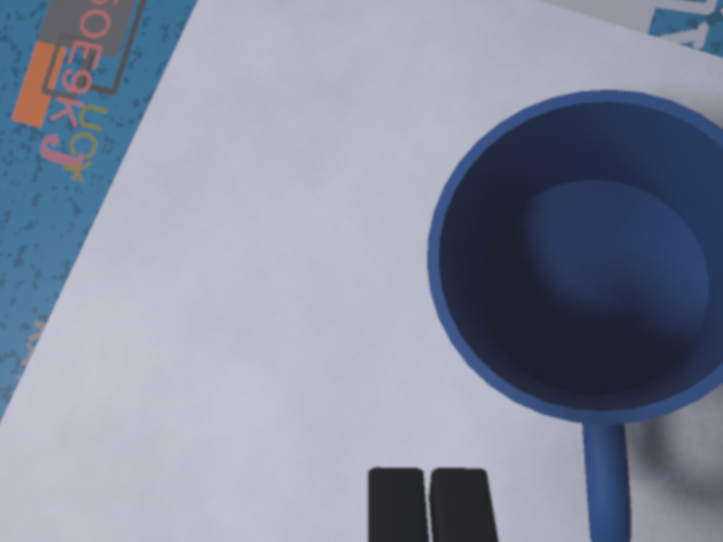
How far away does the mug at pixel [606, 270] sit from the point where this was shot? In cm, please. 22.7 cm
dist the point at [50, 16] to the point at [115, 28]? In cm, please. 3.9 cm
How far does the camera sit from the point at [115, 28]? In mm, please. 308 mm
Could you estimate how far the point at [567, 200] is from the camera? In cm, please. 23.4 cm
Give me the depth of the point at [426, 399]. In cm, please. 24.4 cm
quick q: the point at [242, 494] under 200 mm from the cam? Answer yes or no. no
